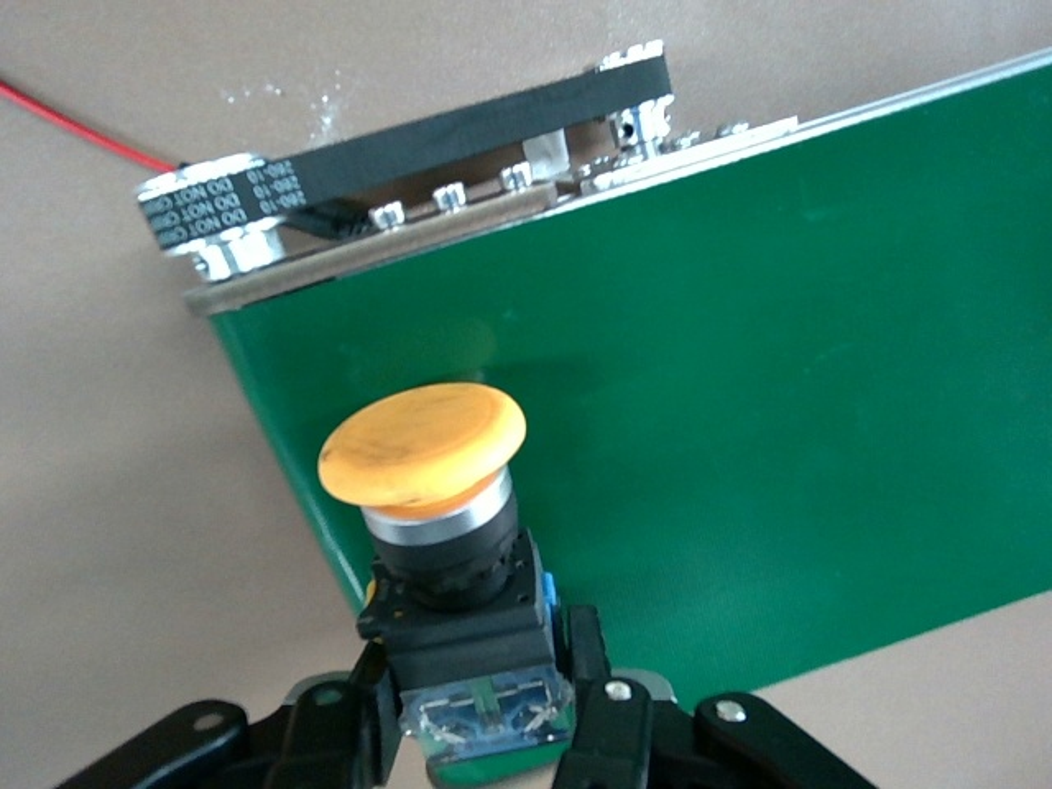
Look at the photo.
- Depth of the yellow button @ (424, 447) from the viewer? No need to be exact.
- roughly 0.11m
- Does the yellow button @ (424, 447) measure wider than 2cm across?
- yes
